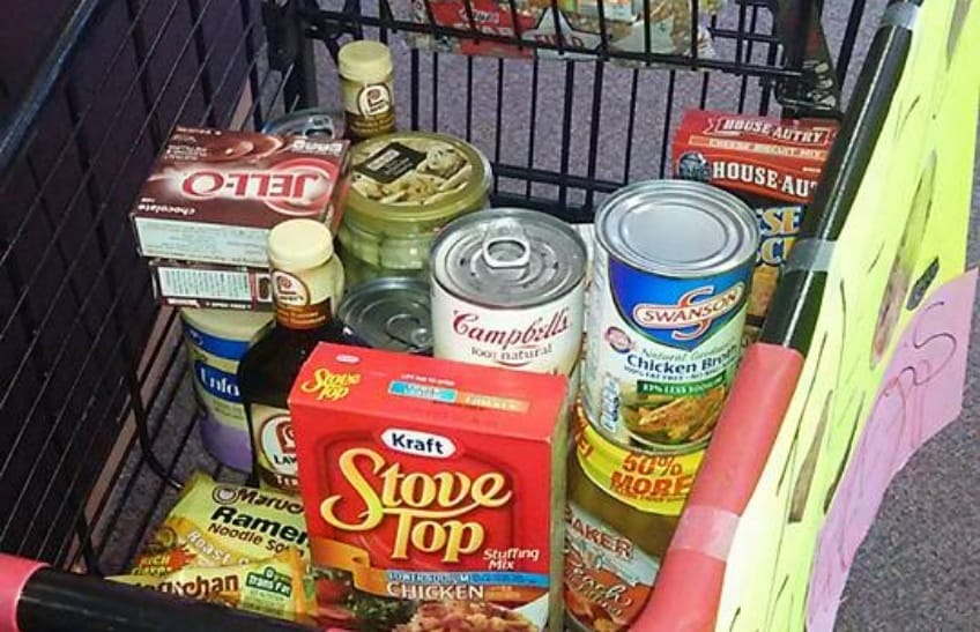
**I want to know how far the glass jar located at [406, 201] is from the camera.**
129.8 cm from the camera.

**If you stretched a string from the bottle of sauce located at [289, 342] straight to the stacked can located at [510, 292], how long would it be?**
Looks like 13.2 cm.

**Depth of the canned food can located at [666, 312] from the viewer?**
Estimated at 113.6 cm.

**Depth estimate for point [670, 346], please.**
114.9 cm.

